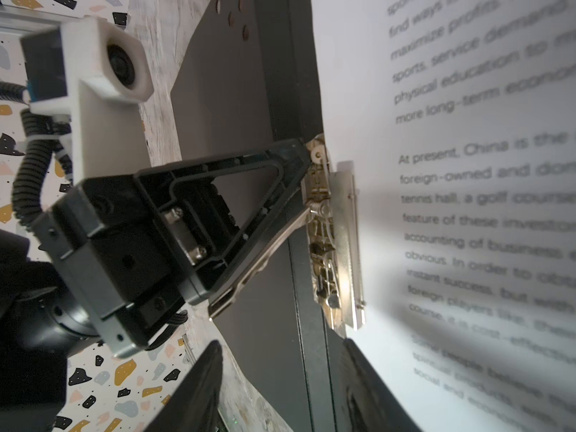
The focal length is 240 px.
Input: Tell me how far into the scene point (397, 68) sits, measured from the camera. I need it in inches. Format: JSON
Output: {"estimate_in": 3.2}
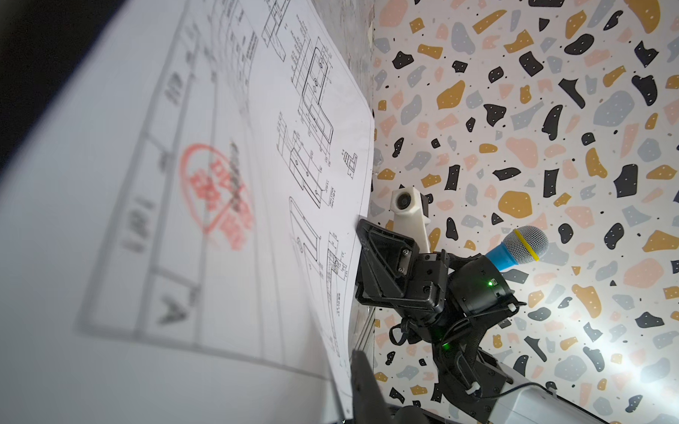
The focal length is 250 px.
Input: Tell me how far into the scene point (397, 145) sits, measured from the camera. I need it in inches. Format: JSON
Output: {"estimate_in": 22.8}
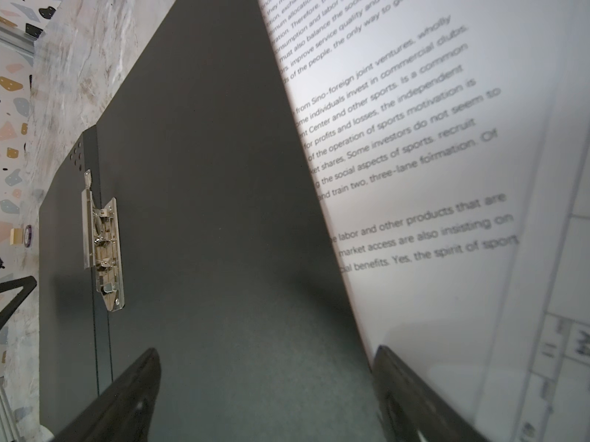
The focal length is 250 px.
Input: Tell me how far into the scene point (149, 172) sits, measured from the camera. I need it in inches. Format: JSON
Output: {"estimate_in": 7.6}
